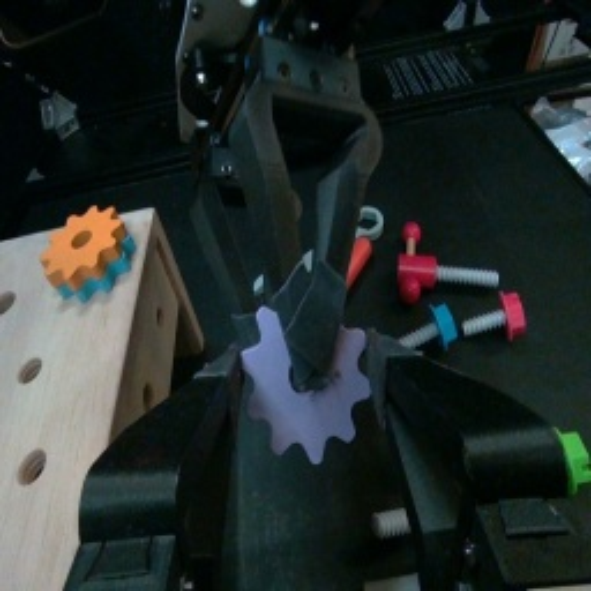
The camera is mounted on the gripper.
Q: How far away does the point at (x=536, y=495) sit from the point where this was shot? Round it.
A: 7 centimeters
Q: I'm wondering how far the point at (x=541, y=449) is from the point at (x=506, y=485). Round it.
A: 1 centimeter
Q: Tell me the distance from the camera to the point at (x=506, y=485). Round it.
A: 7 centimeters
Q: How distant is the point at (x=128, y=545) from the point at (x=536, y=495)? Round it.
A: 8 centimeters
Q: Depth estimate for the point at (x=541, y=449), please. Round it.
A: 7 centimeters
